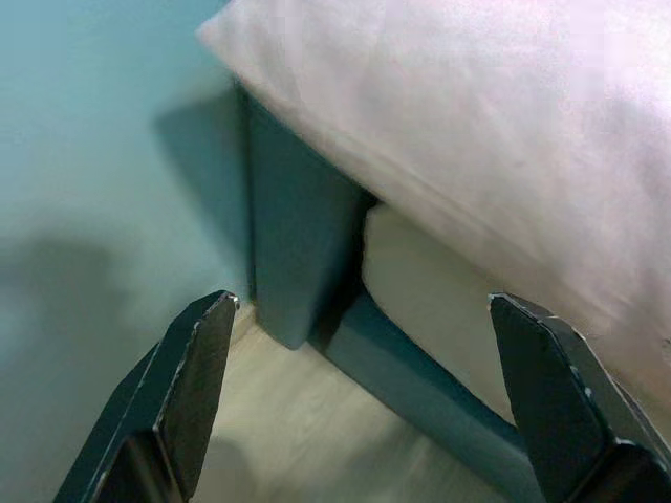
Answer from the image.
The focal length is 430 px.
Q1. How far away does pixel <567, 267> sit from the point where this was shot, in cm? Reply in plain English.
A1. From the viewpoint of this photo, pixel <567, 267> is 18.0 centimetres away.

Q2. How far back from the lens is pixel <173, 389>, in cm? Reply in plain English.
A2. From the lens, pixel <173, 389> is about 7.2 centimetres away.

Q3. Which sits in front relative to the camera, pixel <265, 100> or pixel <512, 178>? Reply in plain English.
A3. Out of pixel <265, 100> and pixel <512, 178>, closest to the camera is pixel <512, 178>.

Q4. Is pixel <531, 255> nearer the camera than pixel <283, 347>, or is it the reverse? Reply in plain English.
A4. Between pixel <531, 255> and pixel <283, 347>, the one closer to the camera is pixel <531, 255>.

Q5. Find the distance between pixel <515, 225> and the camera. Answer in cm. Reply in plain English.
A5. From where the picture was taken, pixel <515, 225> is about 18.5 centimetres away.

